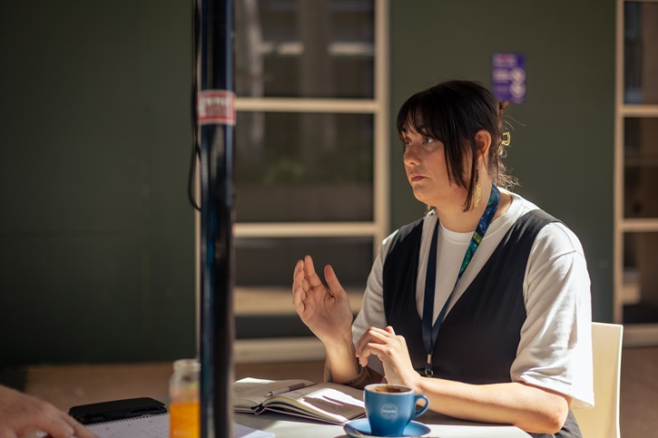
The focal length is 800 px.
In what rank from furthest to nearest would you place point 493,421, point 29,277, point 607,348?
point 29,277 > point 607,348 > point 493,421

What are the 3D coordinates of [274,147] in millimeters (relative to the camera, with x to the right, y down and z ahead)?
(-370, -487, 5464)

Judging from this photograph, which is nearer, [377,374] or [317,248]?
[377,374]

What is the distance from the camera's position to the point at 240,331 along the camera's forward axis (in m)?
5.49

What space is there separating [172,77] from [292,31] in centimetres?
88

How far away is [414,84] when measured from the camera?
5.49m

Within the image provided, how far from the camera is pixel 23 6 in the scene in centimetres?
507

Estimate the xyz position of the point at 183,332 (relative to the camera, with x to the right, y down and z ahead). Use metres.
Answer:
(-0.95, 0.75, 5.28)

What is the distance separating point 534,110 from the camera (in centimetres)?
567

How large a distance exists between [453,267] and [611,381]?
1.43ft

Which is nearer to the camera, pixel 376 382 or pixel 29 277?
pixel 376 382

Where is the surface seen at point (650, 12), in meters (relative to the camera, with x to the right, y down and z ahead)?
(2.34, -1.51, 5.83)

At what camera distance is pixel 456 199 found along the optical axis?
1.89 meters

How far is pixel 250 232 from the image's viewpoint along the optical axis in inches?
214

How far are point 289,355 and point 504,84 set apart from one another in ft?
7.86

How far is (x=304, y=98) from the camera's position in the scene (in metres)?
5.49

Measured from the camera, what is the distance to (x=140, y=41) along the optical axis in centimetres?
517

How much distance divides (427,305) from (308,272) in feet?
0.97

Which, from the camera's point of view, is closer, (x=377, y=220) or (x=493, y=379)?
(x=493, y=379)

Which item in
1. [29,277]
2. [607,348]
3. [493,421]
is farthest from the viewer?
[29,277]

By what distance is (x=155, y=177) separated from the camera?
5.22 meters

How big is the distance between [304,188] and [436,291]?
12.0 ft

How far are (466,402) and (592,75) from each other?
4.75 m
